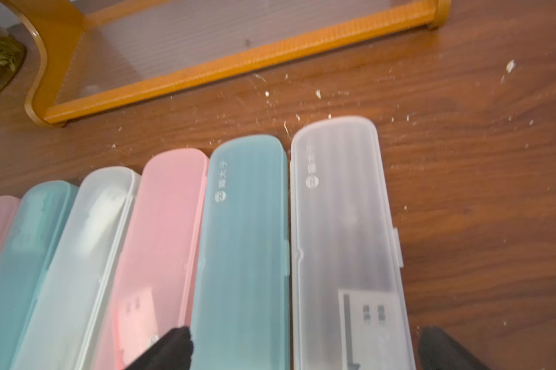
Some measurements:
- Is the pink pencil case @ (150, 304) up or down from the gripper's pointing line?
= down
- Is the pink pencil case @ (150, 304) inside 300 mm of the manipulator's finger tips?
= yes
